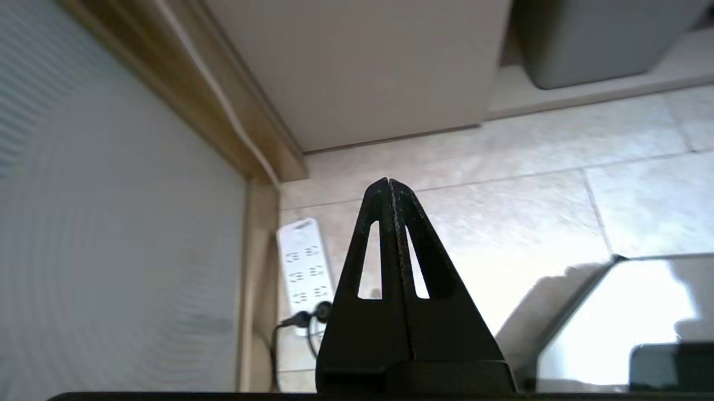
I'm trying to figure out how much farther back pixel (490, 184) is than pixel (110, 101). Any idea?
Options: 34.8cm | 18.9cm

34.8cm

What is the distance between the camera and the power strip located at (304, 262)?
Options: 156.6cm | 73.3cm

73.3cm

Quick one: depth of pixel (472, 257)?
Options: 110.6cm | 70.0cm

70.0cm

Depth estimate for pixel (512, 174), please.
Options: 40.2cm | 136.3cm | 21.8cm | 74.0cm

74.0cm

does pixel (289, 215) exceed 48cm in distance from the camera
Options: No | Yes

Yes

Pixel (52, 301) is how far from the camera?
Options: 31.6cm | 11.0cm | 18.6cm | 6.5cm

31.6cm

Tell me how far it is between pixel (472, 257) and pixel (52, 301).
Options: 23.5cm | 38.3cm | 62.4cm

62.4cm

